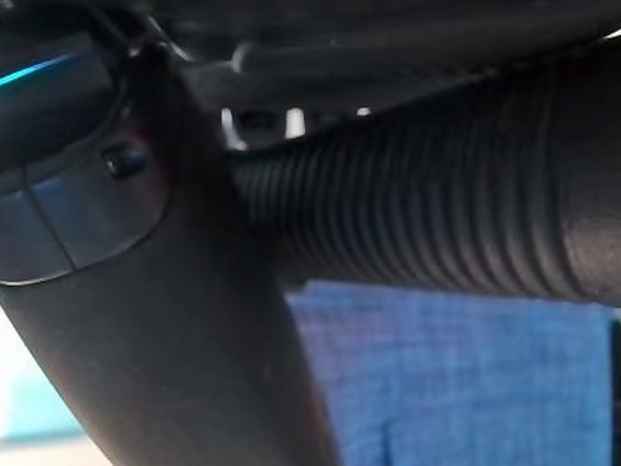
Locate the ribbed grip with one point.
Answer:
(438, 233)

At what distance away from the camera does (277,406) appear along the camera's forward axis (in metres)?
0.074

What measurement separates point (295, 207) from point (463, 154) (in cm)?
3.0

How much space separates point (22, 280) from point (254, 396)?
3.8 centimetres

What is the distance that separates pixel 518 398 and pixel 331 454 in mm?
281

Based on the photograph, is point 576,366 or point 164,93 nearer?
point 164,93

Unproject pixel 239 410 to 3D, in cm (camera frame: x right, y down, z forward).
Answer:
(-1.1, 2.8, 7.0)

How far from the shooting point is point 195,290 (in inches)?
2.43

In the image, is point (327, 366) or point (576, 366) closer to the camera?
point (327, 366)

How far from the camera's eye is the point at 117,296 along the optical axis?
0.059 m

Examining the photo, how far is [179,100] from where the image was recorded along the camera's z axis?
0.213 feet

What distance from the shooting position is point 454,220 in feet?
0.220

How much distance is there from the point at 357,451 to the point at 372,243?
0.592ft

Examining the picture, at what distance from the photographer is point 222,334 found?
0.066 metres

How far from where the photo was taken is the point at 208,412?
68 millimetres

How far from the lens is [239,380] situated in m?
0.069

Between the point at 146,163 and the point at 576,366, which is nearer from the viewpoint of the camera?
the point at 146,163

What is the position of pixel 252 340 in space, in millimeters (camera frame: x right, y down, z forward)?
(-9, 17, 69)
